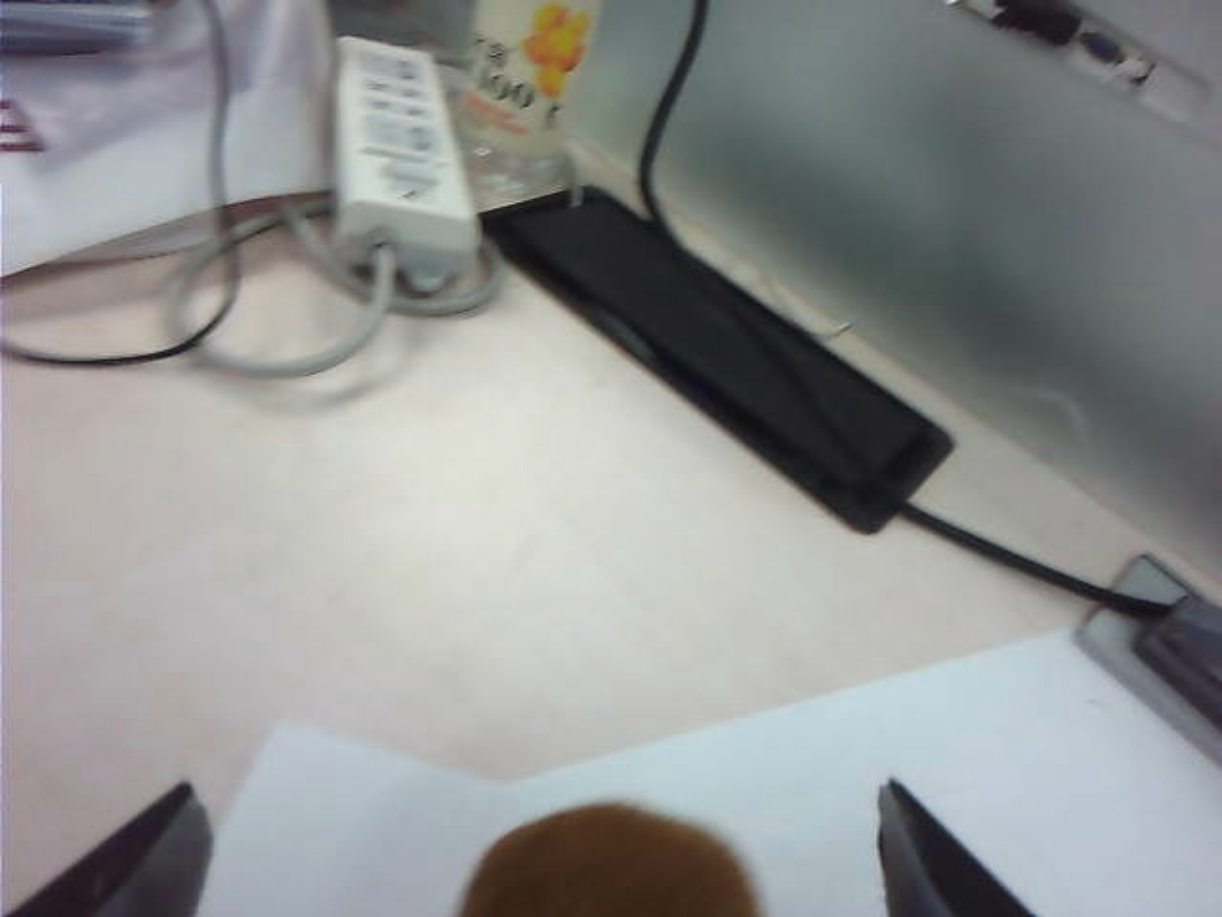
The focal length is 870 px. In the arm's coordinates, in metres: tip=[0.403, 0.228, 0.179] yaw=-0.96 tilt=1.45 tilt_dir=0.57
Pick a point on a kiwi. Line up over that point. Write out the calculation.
Kiwi: pixel (608, 866)
Going straight down, the gripper lands: below the picture
Error right in the picture ≈ 0.024 m
Error up in the picture ≈ 0.021 m
Picture right, in the arm's axes = (cos(yaw), sin(yaw)) = (cos(-0.96), sin(-0.96)) = (0.574, -0.819)
Picture up, in the arm's axes = (-sin(yaw), cos(yaw)) = (0.819, 0.574)
Move = error right · picture right + error up · picture up = 0.024 · (0.574, -0.819) + 0.021 · (0.819, 0.574) = (0.031, -0.008) m
Goal = tip + move = (0.403, 0.228) + (0.031, -0.008) = (0.434, 0.220) m
Distance to move = √(0.031² + (-0.008)²) = 0.032 m
Lined up before moving (within 0.02 m)? 0.032 ≥ 0.02, so no
